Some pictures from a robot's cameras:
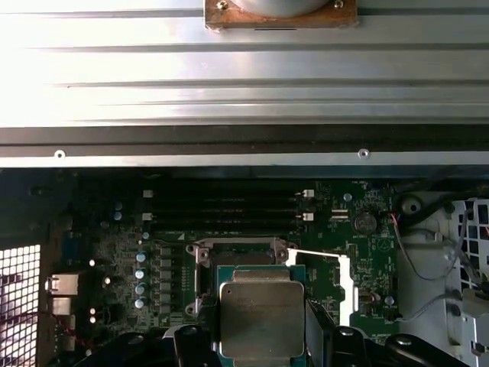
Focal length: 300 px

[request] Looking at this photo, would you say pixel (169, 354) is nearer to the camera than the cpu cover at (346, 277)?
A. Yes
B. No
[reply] A
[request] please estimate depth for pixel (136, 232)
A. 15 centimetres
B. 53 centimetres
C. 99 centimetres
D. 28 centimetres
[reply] D
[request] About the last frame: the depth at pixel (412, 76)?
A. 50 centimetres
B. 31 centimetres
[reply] B
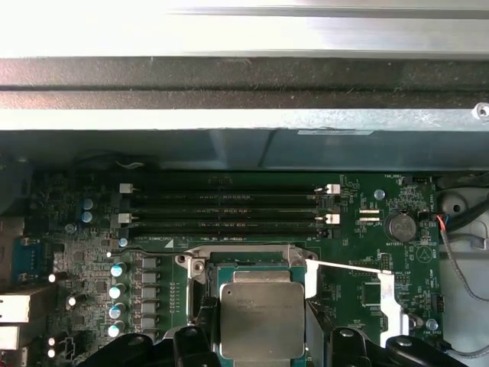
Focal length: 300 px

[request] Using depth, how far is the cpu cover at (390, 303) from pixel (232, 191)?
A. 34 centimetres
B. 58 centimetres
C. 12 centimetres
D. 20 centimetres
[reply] C
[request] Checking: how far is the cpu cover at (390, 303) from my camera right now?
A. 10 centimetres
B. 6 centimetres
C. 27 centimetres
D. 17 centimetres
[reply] D
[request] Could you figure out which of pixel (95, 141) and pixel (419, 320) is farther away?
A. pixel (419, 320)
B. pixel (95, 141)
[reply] A
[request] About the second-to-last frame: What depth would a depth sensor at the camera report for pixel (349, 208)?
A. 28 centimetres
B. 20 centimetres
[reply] A
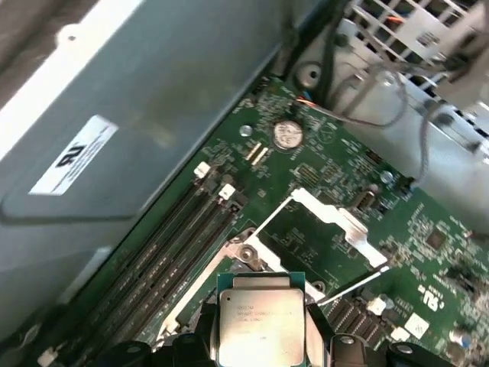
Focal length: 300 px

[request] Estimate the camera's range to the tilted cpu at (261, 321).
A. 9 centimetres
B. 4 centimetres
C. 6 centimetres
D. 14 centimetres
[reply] D
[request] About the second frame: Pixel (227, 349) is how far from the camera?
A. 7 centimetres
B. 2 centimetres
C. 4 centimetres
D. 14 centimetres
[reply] D
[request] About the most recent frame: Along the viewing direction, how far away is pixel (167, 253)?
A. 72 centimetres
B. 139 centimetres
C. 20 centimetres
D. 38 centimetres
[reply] C
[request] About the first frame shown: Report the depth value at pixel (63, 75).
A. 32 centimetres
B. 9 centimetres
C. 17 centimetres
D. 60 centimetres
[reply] A
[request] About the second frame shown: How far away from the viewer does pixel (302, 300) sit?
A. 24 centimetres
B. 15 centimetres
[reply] B
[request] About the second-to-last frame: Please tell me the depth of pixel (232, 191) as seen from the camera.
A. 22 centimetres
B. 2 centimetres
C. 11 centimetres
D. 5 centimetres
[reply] A
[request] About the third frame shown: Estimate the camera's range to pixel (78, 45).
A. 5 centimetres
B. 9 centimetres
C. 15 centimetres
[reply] A
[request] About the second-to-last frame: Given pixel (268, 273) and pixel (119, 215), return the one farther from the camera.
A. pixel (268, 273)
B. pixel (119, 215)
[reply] B
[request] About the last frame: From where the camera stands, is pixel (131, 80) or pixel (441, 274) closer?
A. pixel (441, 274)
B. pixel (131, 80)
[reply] B
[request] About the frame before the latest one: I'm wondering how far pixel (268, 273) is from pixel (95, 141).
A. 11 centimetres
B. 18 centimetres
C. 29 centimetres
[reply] A
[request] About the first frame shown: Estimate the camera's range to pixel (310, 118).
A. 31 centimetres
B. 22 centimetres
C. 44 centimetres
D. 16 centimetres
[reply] A
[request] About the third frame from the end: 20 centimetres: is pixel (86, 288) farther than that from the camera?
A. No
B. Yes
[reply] B
